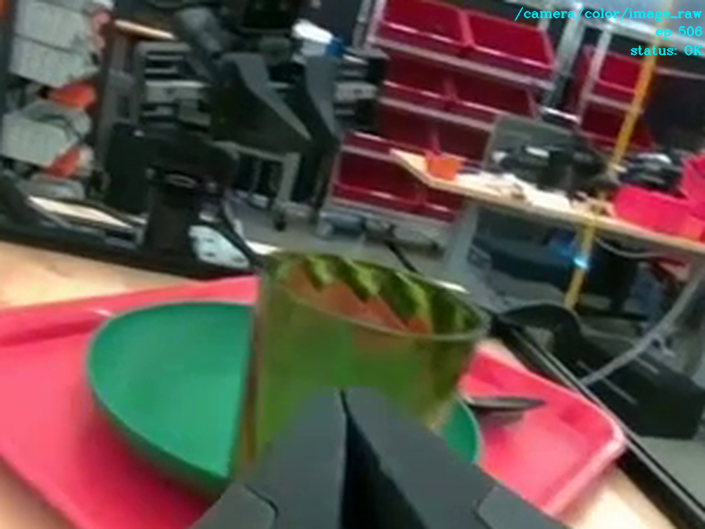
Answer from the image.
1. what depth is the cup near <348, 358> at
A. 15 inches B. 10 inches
B
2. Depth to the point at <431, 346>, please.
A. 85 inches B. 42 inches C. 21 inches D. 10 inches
D
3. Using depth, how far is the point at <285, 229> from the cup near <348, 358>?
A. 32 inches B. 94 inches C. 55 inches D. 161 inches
D
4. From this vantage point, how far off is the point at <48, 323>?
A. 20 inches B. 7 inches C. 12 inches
A
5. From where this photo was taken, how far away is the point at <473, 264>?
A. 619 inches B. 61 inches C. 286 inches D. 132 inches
D
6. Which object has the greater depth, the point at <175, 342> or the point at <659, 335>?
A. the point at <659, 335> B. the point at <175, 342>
A
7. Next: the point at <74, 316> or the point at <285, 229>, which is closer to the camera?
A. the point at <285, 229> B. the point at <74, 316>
B
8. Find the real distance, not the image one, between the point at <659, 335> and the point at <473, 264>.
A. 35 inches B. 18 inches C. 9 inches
A
